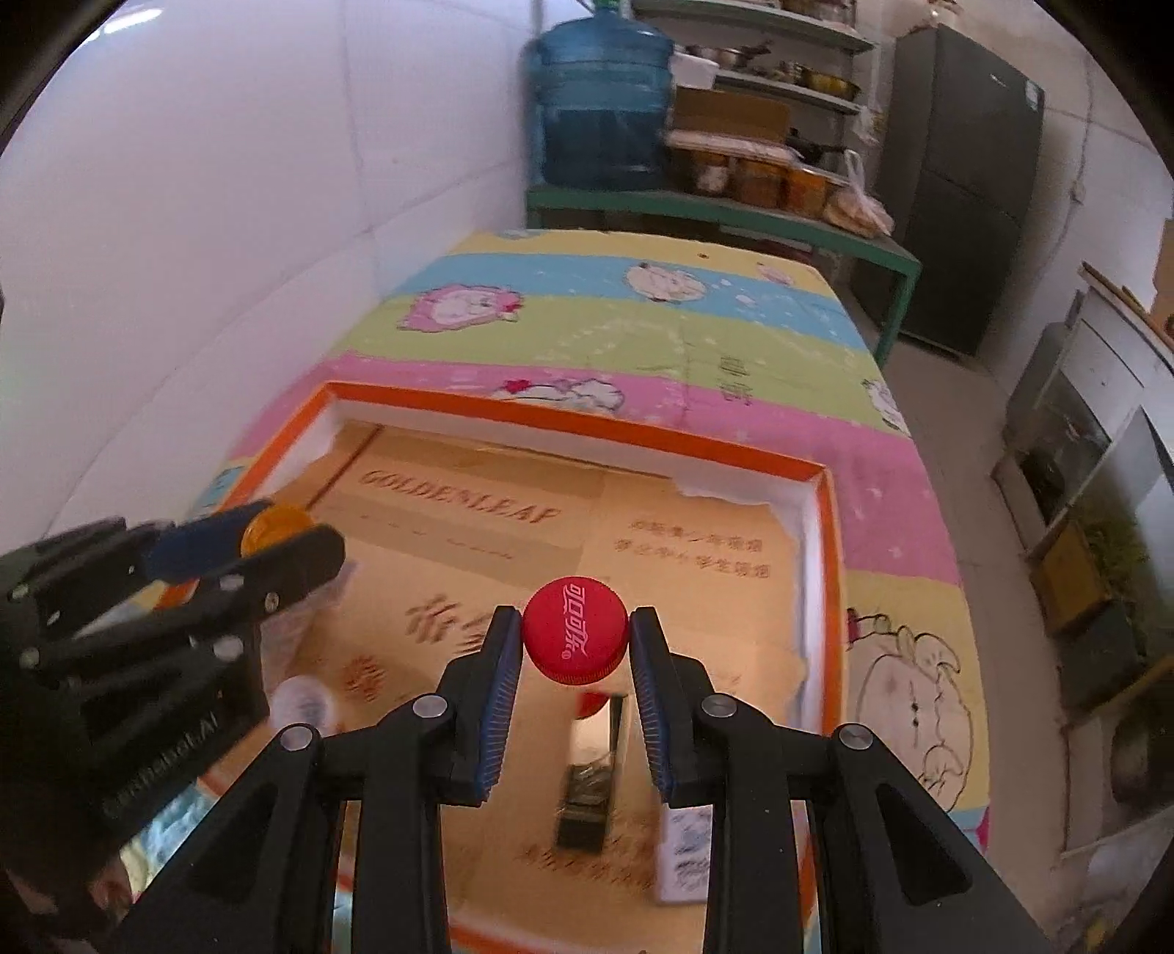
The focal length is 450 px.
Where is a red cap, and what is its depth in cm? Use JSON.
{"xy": [572, 624], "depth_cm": 11.6}
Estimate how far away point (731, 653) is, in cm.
17.2
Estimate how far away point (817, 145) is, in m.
1.229
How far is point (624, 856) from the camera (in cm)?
12.4
